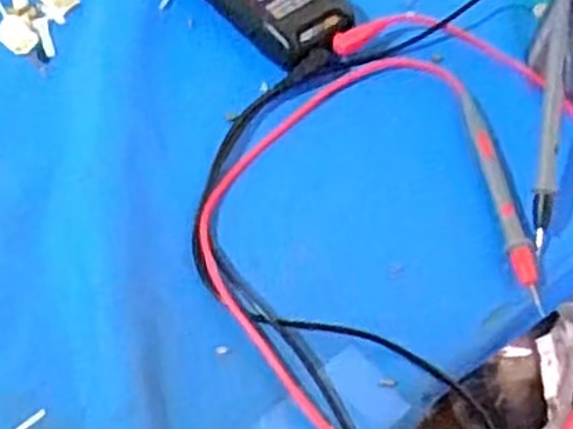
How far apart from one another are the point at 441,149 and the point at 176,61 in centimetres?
16.5

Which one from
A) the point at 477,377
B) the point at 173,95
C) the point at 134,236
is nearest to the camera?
the point at 134,236

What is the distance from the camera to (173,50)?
0.534m

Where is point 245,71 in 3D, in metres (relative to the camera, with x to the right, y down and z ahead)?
(-0.025, -0.086, 0.530)

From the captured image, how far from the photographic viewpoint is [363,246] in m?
0.482

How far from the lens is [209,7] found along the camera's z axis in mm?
551

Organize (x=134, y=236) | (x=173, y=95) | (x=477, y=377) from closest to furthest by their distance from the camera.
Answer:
1. (x=134, y=236)
2. (x=173, y=95)
3. (x=477, y=377)

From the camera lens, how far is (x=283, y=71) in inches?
20.60

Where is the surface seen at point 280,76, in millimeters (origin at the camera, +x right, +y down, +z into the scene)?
(-3, -81, 524)

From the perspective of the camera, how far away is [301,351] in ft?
1.422

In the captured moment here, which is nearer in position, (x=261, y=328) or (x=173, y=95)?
(x=261, y=328)

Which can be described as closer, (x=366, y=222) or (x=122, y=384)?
(x=122, y=384)

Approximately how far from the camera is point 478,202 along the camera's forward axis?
0.492 m

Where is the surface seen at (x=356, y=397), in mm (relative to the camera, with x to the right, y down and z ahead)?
(33, 87, 426)

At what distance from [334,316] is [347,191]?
8.1 centimetres

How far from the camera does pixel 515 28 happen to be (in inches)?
22.33

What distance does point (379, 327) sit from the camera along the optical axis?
45.3 centimetres

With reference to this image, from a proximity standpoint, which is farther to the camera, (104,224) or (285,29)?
(285,29)

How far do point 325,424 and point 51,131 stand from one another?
0.221 metres

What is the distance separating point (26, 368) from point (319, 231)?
169 millimetres

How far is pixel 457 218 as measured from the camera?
0.490 m

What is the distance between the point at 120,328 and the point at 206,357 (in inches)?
1.73

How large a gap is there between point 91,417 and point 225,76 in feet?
0.723
